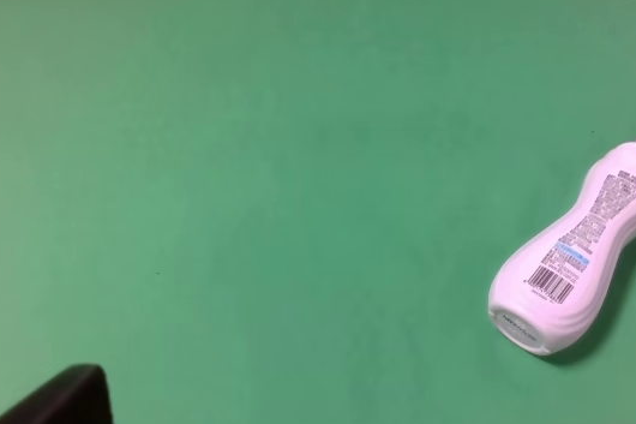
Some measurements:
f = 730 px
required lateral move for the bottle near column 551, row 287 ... Right.
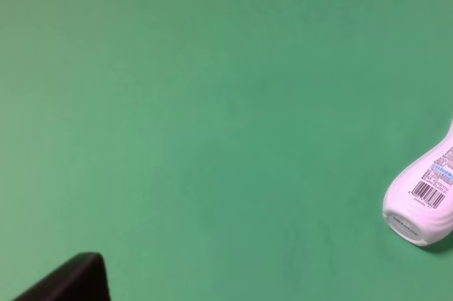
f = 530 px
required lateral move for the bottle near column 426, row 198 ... Right.
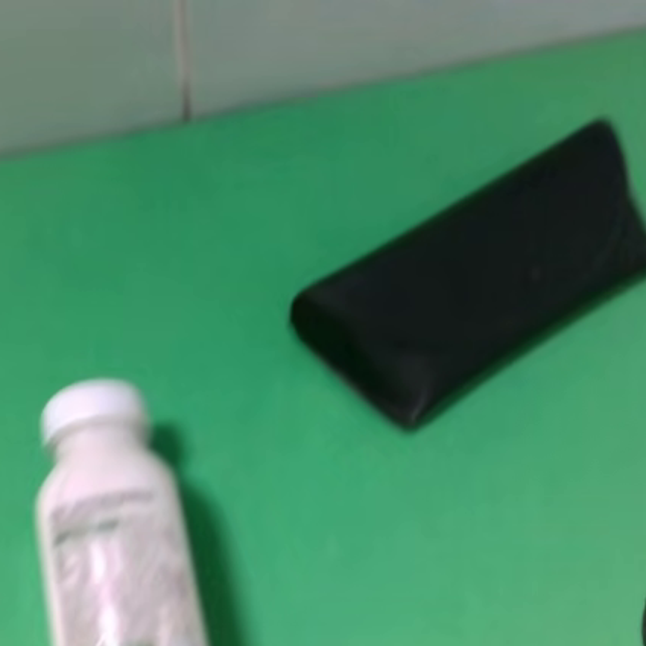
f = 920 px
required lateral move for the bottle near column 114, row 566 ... Left.
